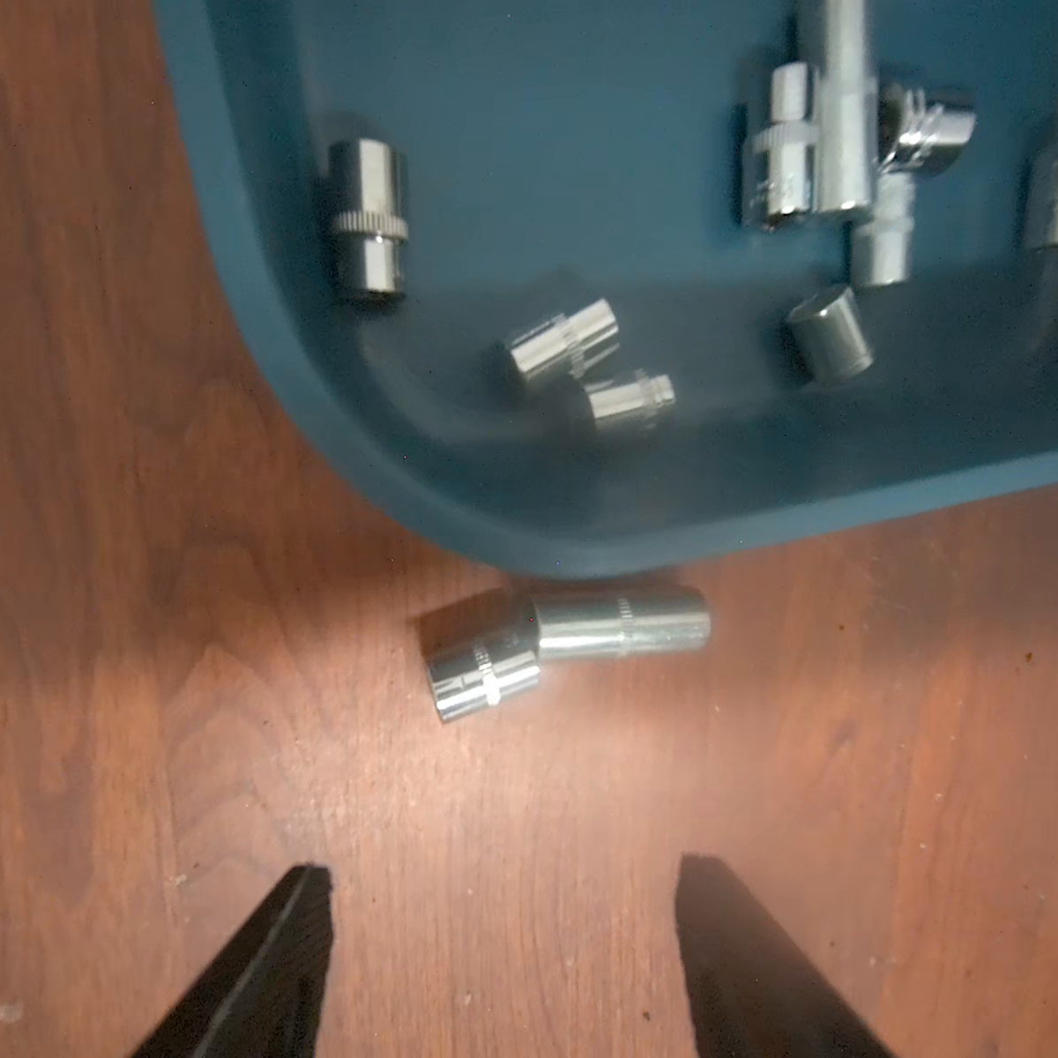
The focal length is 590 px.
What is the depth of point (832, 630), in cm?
18.7
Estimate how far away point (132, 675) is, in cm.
13.5
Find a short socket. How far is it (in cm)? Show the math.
Position in the image: (367, 167)
Opposite edges: (331, 221), (406, 221)
Apparent span = 406 − 331 = 75 px
Actual span ≈ 1.5 cm
Distance from the camera = focal length × actual span / apparent span = 590 × 1.5 / 75 = 11.8 cm
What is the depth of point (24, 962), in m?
0.138
